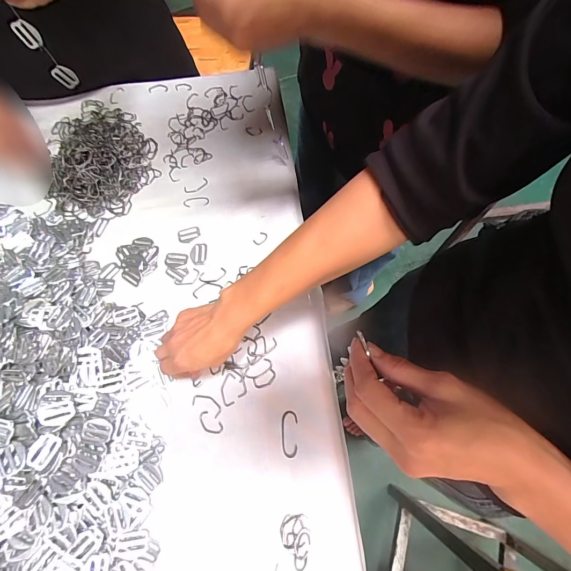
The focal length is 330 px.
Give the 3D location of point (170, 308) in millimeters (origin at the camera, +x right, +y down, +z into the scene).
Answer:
(-157, 32, 454)

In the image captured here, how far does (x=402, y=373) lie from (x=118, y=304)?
38.4cm

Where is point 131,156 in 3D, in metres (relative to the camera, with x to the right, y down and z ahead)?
(-0.253, -0.212, 0.549)

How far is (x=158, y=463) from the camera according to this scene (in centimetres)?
38.5

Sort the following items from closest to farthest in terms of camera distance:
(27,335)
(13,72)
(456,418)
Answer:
1. (456,418)
2. (27,335)
3. (13,72)

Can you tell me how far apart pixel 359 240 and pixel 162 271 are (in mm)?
301

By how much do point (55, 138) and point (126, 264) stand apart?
11.72 inches

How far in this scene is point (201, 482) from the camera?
14.92 inches

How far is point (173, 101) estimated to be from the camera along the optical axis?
0.600 meters

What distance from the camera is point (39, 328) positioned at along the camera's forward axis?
40.9cm

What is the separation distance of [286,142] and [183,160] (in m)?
0.175

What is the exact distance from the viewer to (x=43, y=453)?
0.354 meters

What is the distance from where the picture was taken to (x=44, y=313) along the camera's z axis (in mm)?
419

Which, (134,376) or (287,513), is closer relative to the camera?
(287,513)

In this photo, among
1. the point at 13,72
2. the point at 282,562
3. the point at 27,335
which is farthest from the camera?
the point at 13,72

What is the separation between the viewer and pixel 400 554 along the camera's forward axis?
85.3cm

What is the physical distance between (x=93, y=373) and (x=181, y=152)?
1.202 ft

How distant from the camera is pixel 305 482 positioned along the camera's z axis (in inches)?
14.74

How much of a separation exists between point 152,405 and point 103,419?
0.053 metres

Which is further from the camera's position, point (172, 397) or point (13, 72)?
point (13, 72)

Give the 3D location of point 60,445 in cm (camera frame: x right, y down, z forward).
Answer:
(-24.5, 17.4, 36.2)

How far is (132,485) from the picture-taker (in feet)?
1.225

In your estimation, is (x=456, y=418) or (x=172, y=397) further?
(x=172, y=397)
